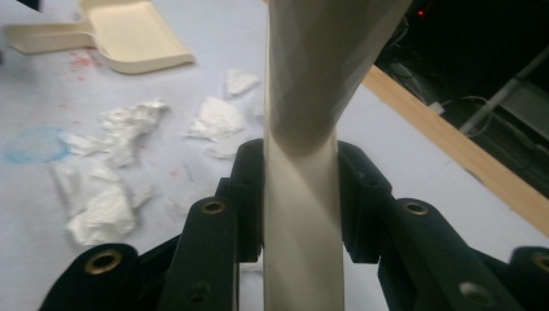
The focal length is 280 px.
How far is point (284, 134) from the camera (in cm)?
9.3
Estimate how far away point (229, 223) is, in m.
0.07
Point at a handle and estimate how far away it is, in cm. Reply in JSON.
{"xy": [52, 36], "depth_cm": 32.4}
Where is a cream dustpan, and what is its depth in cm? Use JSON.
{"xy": [122, 27], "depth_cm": 38.7}
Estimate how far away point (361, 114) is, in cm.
37.3
